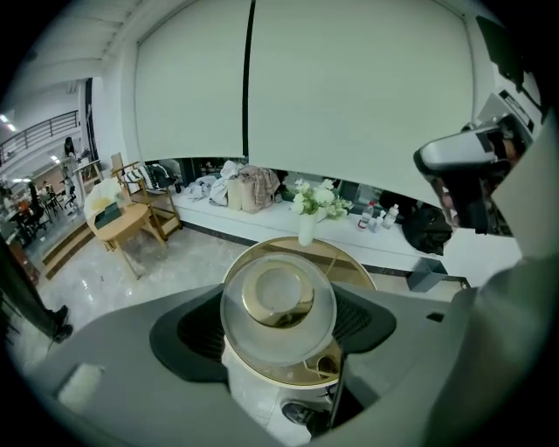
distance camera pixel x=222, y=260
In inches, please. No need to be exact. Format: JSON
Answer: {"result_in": 43}
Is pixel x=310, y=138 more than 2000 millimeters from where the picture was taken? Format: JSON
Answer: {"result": false}
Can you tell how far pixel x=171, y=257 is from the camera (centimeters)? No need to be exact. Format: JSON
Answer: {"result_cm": 104}
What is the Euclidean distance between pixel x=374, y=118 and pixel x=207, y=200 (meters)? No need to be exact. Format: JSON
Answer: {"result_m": 1.45}
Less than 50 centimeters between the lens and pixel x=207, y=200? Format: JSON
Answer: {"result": false}
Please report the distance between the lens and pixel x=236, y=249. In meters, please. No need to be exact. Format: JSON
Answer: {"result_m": 1.20}
